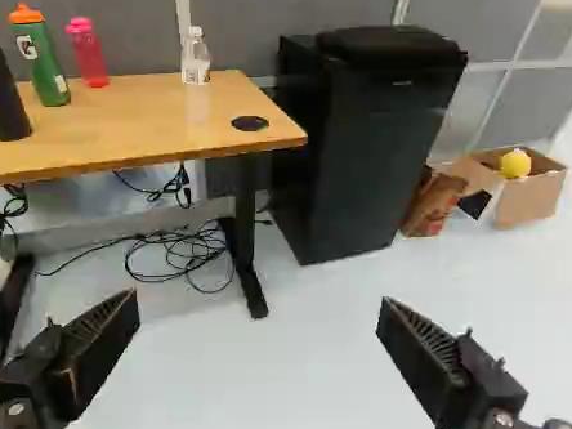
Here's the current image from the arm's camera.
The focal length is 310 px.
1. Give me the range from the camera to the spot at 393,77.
0.960 m
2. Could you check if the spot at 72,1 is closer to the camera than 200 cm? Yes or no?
yes
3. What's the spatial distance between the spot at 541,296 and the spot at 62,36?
2.046 m
